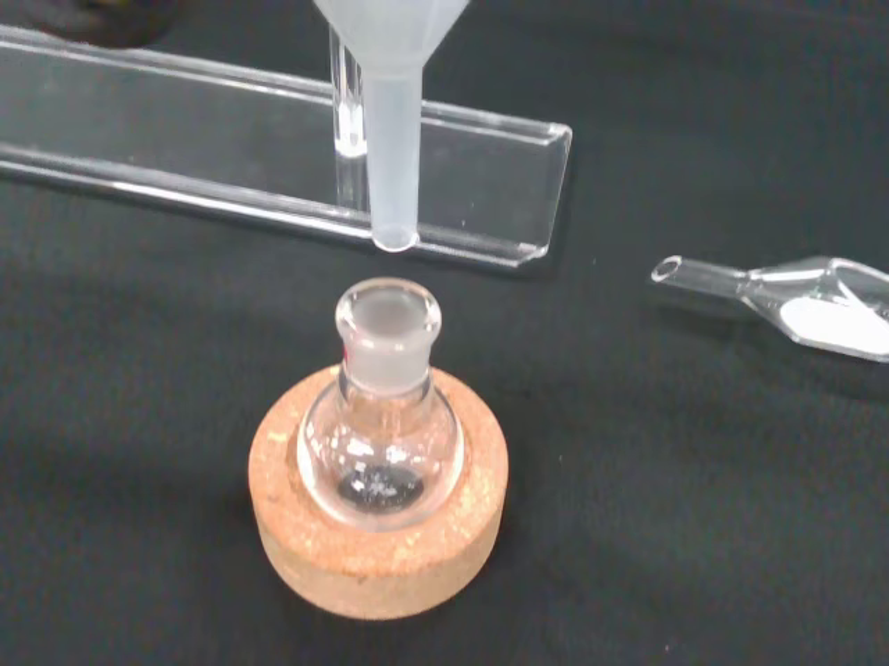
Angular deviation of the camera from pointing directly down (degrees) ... 42 deg
